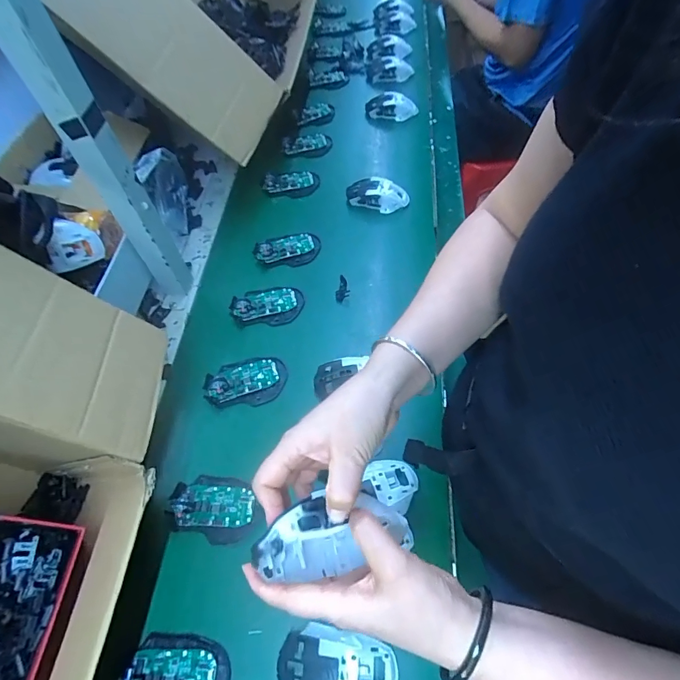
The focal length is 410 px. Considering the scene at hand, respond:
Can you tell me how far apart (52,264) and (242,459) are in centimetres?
35.9

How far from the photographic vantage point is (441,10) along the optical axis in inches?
44.32

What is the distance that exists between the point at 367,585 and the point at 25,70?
0.53 m

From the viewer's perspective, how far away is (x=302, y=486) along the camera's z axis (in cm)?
34.3

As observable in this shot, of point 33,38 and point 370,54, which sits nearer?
point 33,38

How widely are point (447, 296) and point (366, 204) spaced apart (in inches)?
18.80

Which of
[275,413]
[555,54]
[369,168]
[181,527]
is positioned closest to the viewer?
[181,527]

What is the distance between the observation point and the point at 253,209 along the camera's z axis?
77.0 cm

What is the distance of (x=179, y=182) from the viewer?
719mm

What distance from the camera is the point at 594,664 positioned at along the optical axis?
0.768 ft

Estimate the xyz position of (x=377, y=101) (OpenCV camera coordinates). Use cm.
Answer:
(8.5, -53.8, 92.4)

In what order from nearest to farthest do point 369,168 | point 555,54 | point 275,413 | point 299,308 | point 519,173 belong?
point 519,173, point 275,413, point 299,308, point 369,168, point 555,54

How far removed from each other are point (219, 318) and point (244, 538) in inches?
13.09

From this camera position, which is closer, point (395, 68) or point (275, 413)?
point (275, 413)

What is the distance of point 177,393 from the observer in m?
0.60

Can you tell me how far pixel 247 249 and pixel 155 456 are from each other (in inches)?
14.34

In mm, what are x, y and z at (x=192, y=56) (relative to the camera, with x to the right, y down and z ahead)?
(-307, -589, 851)

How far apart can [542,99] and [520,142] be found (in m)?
0.17

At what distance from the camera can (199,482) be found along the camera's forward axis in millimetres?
520

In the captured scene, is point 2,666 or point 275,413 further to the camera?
point 275,413

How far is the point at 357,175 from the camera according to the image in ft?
2.70

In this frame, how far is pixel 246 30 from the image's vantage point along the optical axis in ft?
3.11

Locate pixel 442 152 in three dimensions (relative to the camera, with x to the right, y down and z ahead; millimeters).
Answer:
(213, -390, 855)
